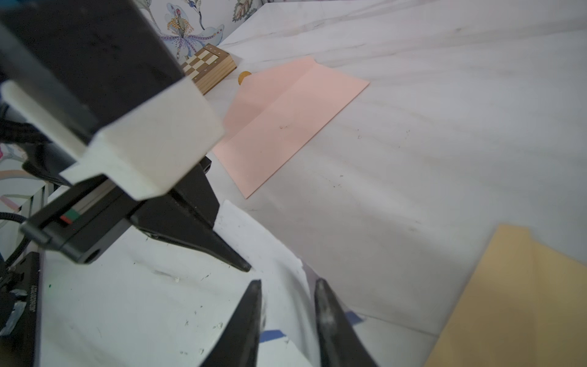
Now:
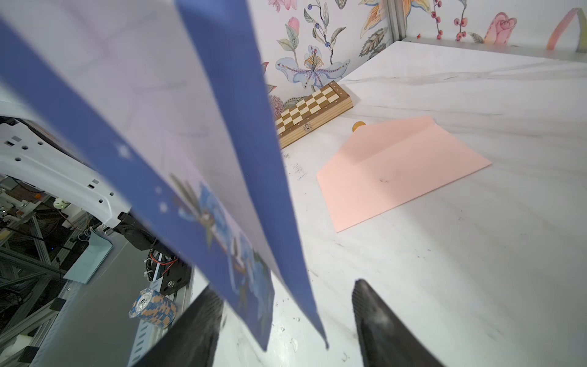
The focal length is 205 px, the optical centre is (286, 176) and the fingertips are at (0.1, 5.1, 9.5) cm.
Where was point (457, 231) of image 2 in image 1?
[360, 149]
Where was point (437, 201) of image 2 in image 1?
[336, 128]
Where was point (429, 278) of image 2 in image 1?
[348, 202]
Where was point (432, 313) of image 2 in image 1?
[360, 234]
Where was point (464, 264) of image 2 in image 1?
[374, 175]
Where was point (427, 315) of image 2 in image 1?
[357, 238]
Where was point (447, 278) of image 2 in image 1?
[364, 195]
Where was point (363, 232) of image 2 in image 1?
[274, 186]
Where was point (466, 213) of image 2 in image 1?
[362, 130]
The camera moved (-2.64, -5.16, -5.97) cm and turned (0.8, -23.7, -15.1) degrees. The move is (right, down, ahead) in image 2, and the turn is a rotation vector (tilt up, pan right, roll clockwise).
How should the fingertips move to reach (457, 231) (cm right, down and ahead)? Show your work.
In image 1: (360, 149)
Lens distortion: small, but non-square pixels can throw off triangulation
Depth ≈ 23.8 cm
Right of the camera ≈ 19.9 cm
Down from the camera ≈ 6.0 cm
Offset = (right, down, depth) - fingertips = (19.9, 6.0, 23.8) - (0.1, 5.1, 9.5) = (19.8, 0.9, 14.3) cm
Is that point where the fingertips would close? no
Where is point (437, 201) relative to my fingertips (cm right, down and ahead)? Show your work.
In image 1: (336, 128)
Lens distortion: small, but non-square pixels can throw off triangulation
Depth ≈ 26.9 cm
Right of the camera ≈ 19.9 cm
Down from the camera ≈ 3.1 cm
Offset = (right, down, depth) - fingertips = (19.9, 3.1, 26.9) - (0.1, 5.1, 9.5) = (19.8, -2.0, 17.4) cm
Is that point where the fingertips would close? no
